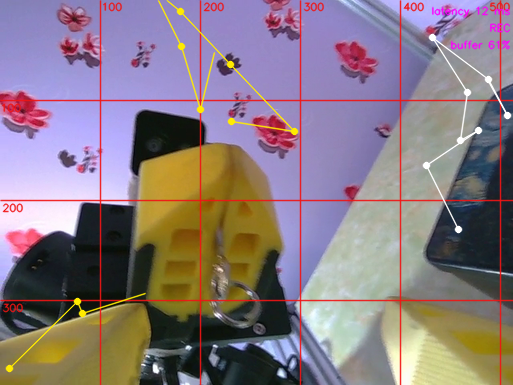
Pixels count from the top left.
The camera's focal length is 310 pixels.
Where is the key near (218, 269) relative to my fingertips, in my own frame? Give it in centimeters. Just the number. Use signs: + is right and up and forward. [-1.5, 0.6, 1.4]
